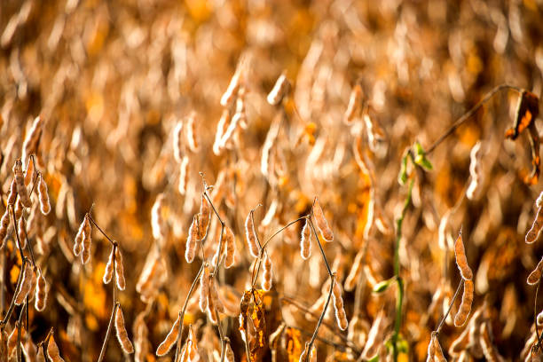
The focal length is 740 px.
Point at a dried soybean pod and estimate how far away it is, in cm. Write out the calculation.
Location: (339, 306)
Edge pixels: (334, 276), (343, 330)
Span in the image = sqrt((343 - 334)^2 + (330 - 276)^2) = 55 px
Physical span: about 4.4 cm
Distance from the camera = focal length * physical span / span in the image = 740 * 4.4 / 55 = 59.2 cm
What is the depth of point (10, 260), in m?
0.662
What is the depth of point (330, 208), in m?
0.814
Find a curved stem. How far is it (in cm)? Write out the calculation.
Location: (470, 114)
Edge pixels: (426, 150), (507, 84)
Span in the image = sqrt((507 - 426)^2 + (150 - 84)^2) = 104 px
Physical span: about 9.2 cm
Distance from the camera = focal length * physical span / span in the image = 740 * 9.2 / 104 = 65.5 cm
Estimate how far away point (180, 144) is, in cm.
68.5
